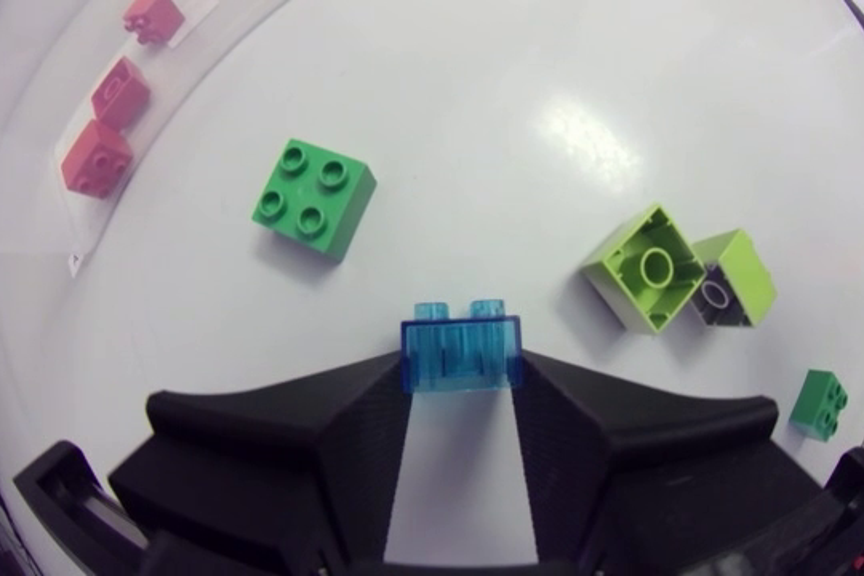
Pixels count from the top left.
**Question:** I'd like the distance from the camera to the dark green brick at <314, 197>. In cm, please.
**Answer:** 10.8

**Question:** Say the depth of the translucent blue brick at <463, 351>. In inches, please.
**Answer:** 3.7

